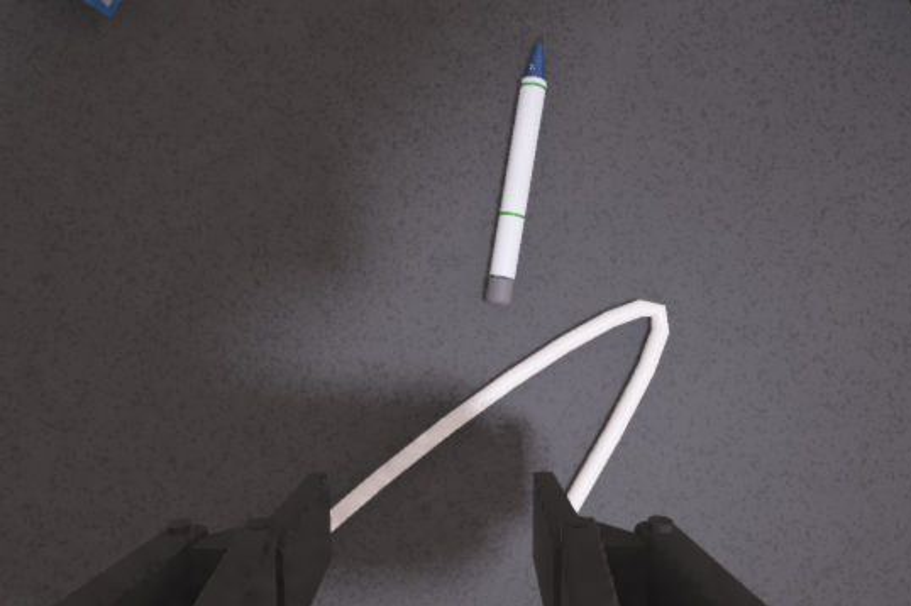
Seen from the wrist camera, the pen sits off the gripper axis vertically, at 85 millimeters up.
Seen from the wrist camera, the surface at (307, 439) sits off the gripper axis vertically, at 6 millimeters up.
Seen from the wrist camera, the surface at (518, 268) sits off the gripper axis vertically, at 58 millimeters up.
Centering the claw on the surface at (36, 457) means moving it 123 millimeters to the left and 1 millimeter up.
I need to move sideways to line up with the pen, and the move is 24 millimeters to the right.
The fingertips would draw even with the surface at (36, 457) after a forward move of 41 millimeters.
Measured left/right from the fingertips, the surface at (518, 268) sits 25 millimeters to the right.
Measured against the claw, the surface at (307, 439) lies left.
